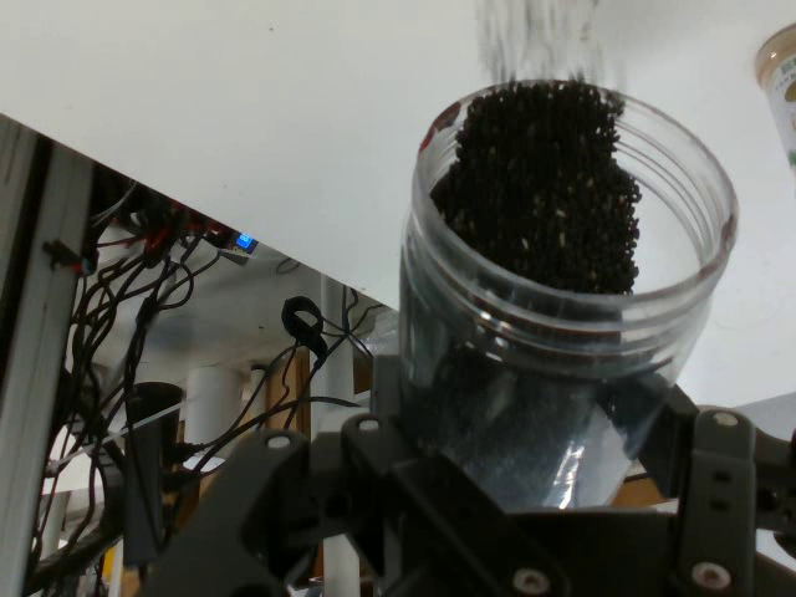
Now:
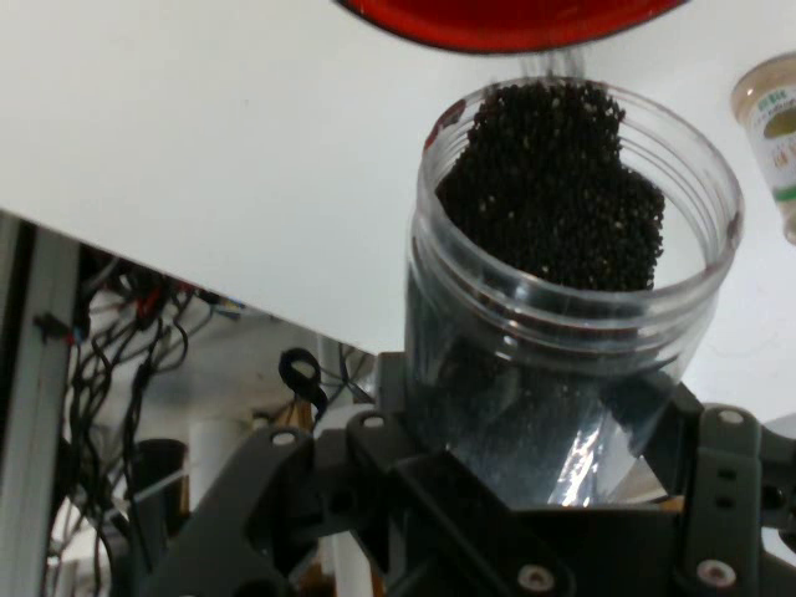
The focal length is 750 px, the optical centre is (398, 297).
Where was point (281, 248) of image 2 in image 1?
[293, 185]
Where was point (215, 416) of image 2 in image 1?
[215, 363]
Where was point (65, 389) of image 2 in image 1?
[70, 319]
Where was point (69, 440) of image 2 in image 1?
[70, 370]
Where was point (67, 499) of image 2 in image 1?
[65, 427]
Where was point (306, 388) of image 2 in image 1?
[308, 335]
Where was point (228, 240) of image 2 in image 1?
[240, 173]
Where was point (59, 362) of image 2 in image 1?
[66, 289]
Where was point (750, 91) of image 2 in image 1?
[774, 54]
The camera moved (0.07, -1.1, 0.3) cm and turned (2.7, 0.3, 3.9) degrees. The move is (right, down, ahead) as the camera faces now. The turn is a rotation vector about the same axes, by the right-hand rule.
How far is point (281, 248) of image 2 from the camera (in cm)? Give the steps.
Same point in image 1: (293, 185)
Lens distortion: small
Without the rotation = (293, 185) rotated by (-2.7, -0.3, -3.9) degrees = (283, 228)
Shift in y = 228 − 248 = -20 px
Pixels from centre = 228 − 297 = -69 px
Depth = (focal length × move down − pixels from centre × move ahead) ÷ shift = (750 × (-1.1) − (-69) × 0.3) ÷ (-20) = (-825 − (-20.7)) ÷ (-20) = -804.3 ÷ (-20) = 40.2 cm
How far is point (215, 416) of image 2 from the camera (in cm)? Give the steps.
Same point in image 1: (215, 363)
Lens distortion: small
Without the rotation = (215, 363) rotated by (-2.7, -0.3, -3.9) degrees = (216, 411)
Shift in y = 411 − 416 = -5 px, too small to triangulate
Estimated depth ≈ 192.5 cm
